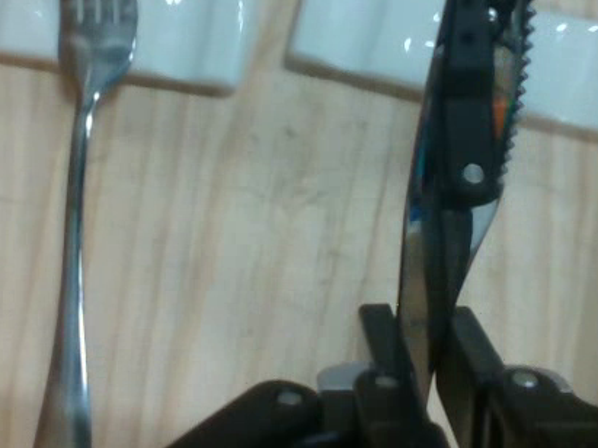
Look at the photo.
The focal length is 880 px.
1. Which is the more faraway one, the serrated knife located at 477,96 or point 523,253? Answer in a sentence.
I think point 523,253.
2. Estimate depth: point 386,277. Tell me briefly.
About 292 mm.
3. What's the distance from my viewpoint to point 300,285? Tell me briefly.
Depth: 296 mm.
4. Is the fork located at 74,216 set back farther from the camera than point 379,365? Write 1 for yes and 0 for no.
1
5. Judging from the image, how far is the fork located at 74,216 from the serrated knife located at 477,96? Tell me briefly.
~190 mm
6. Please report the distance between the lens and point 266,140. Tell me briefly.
Roughly 299 mm from the viewpoint.
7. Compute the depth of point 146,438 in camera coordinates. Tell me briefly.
Looks like 300 mm.
